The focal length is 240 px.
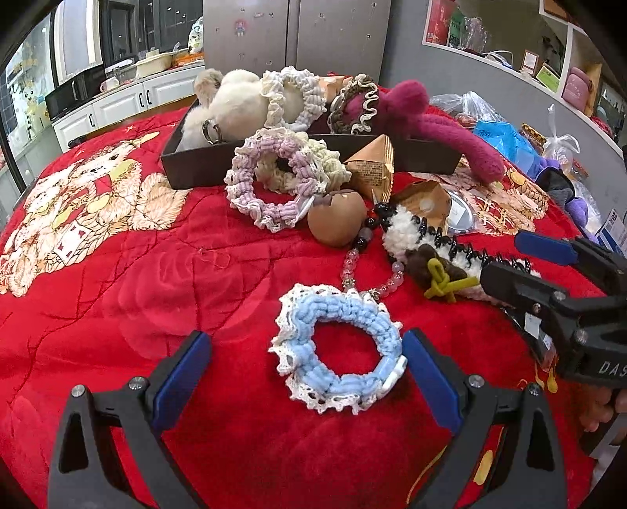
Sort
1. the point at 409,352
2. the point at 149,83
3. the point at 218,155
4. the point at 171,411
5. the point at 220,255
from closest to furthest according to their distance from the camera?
the point at 171,411 < the point at 409,352 < the point at 220,255 < the point at 218,155 < the point at 149,83

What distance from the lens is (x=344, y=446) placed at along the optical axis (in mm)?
83

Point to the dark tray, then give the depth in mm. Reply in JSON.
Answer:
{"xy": [281, 151], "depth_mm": 148}

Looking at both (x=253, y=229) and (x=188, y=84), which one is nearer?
(x=253, y=229)

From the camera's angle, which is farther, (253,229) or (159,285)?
(253,229)

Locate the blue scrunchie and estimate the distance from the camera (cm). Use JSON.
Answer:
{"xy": [339, 354], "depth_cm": 11.1}

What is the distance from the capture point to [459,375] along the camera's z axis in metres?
0.068

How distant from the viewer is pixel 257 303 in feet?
0.412

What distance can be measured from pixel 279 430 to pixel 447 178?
0.279 m

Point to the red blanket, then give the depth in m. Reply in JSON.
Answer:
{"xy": [118, 294], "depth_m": 0.120}

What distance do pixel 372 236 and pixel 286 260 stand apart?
6.0 cm

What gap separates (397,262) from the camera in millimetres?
144

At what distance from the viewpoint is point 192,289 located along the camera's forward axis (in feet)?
0.416

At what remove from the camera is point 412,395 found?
3.84 inches

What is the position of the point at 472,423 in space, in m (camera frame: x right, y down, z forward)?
(0.047, 0.046, 0.045)

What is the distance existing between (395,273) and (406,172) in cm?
13.9

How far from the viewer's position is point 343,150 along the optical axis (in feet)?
0.630

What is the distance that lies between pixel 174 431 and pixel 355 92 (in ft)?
0.981

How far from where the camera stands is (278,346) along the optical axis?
9.4cm

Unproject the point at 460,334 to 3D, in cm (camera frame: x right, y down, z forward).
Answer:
(9.1, 4.3, 11.8)
